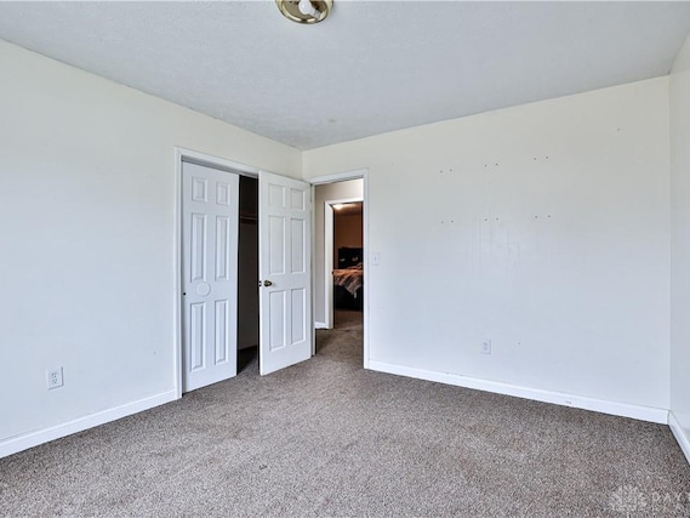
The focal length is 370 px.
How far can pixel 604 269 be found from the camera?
8.30 ft

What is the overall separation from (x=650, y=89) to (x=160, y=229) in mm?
3598

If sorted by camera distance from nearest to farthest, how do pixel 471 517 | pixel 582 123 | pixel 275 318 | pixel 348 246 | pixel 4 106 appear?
1. pixel 471 517
2. pixel 4 106
3. pixel 582 123
4. pixel 275 318
5. pixel 348 246

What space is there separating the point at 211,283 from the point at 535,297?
2.71m

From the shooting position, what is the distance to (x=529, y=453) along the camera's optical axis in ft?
6.62

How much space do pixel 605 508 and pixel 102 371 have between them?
294 centimetres

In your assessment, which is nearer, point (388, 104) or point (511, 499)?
point (511, 499)

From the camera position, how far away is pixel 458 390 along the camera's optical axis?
3.04m

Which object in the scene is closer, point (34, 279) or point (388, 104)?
point (34, 279)

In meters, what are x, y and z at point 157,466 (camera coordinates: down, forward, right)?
(1.10, 1.96, -0.99)

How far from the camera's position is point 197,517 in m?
1.57

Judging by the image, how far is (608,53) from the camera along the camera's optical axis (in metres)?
2.12

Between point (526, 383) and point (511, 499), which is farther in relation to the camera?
point (526, 383)

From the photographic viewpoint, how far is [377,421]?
96.6 inches

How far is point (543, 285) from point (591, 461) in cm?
124

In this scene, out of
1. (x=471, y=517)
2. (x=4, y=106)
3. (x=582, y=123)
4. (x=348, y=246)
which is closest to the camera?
(x=471, y=517)

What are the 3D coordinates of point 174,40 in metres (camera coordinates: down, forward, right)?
(-1.23, 2.08, -0.96)

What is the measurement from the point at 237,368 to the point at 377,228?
76.6 inches

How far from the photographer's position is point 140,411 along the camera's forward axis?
2673mm

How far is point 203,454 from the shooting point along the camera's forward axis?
2074mm

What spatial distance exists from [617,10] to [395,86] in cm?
129

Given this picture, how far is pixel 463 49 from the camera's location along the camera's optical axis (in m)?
2.10

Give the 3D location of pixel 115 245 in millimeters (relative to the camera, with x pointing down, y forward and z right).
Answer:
(-91, 2565, -1571)
